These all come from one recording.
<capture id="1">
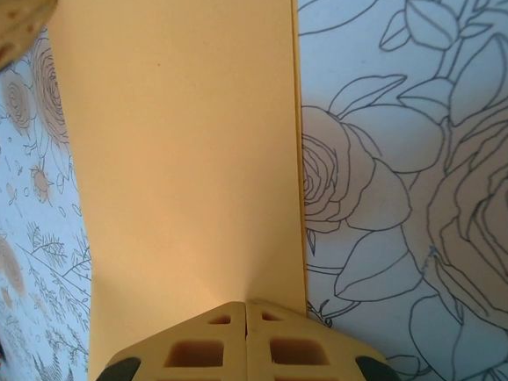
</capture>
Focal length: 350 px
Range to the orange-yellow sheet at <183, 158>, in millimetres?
91
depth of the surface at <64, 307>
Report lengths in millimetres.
190
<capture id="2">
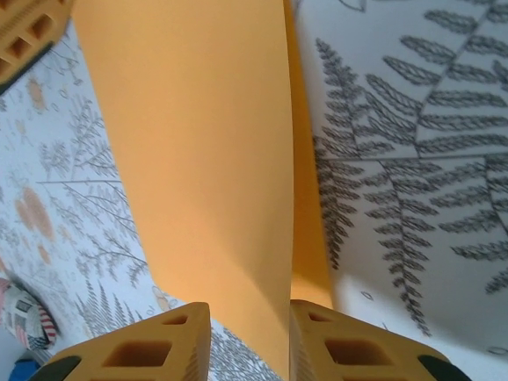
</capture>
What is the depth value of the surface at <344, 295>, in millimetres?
103
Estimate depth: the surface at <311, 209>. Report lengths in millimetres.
99
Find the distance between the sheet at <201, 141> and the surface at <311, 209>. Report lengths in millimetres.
44
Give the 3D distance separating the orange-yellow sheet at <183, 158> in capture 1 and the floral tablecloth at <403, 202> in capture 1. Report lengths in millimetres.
55
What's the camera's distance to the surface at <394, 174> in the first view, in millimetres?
60
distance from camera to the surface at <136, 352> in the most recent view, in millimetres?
72
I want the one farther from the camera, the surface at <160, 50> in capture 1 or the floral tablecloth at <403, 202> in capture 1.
surface at <160, 50> in capture 1
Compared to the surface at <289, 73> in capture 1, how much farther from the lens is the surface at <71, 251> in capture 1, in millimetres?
93
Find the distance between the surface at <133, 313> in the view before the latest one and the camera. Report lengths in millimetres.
134
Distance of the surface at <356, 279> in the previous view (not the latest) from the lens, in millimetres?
71
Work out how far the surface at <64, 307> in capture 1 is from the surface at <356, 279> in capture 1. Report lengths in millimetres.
180
